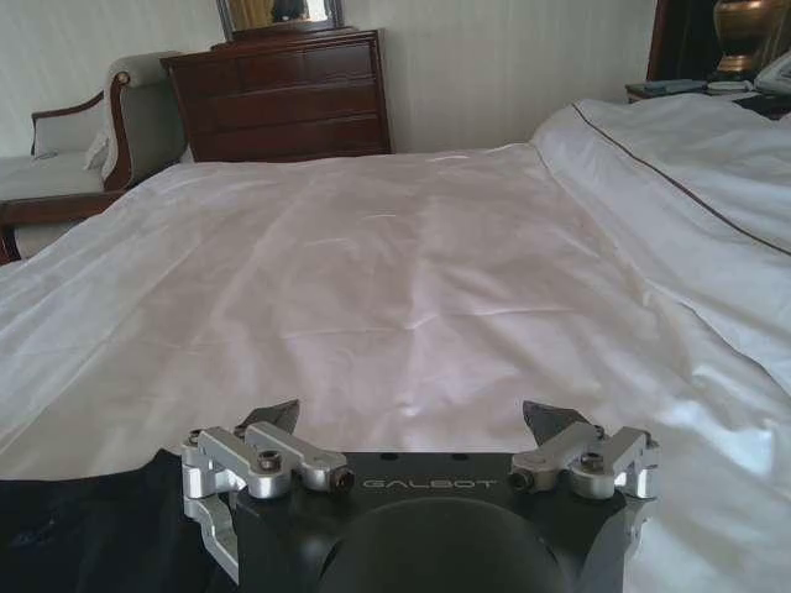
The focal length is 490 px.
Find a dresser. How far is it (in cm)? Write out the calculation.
Location: (278, 99)
Edges: (178, 102), (383, 85)
Apparent size = √((383 − 178)² + (102 − 85)²) = 206 px
Actual size ≈ 113.1 cm
Depth = focal length × actual size ÷ apparent size = 490 × 113.1 ÷ 206 = 269.0 cm
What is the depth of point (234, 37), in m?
2.833
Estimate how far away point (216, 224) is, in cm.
91.6
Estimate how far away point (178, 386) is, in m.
0.516
